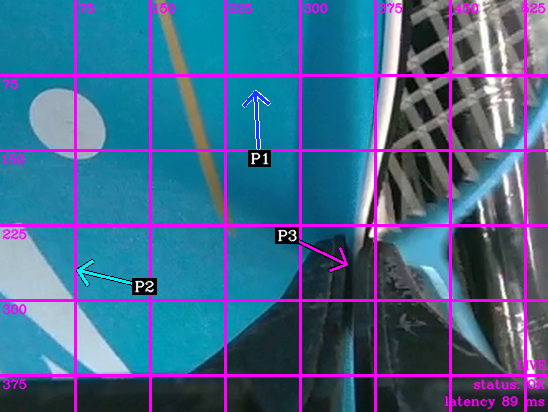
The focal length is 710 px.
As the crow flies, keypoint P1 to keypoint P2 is 3 inches.
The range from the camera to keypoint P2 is 9 inches.
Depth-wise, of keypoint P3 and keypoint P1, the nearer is keypoint P3.
